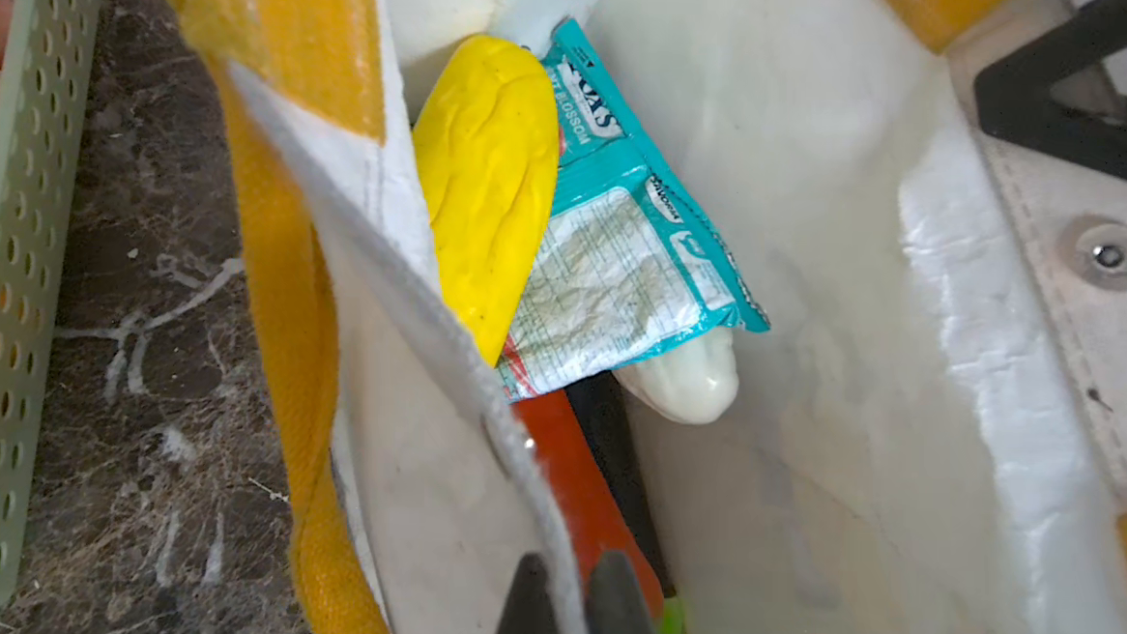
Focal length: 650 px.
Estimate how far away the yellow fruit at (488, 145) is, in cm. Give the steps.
True size ≈ 7.9 cm
Edges: (468, 39), (518, 302)
Size in pixels = √((518 − 468)² + (302 − 39)²) = 268 px
Distance from the camera = focal length × true size ÷ size in pixels = 650 × 7.9 ÷ 268 = 19.2 cm
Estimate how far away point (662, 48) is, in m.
0.234
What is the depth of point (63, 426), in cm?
24.7
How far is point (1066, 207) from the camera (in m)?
0.141
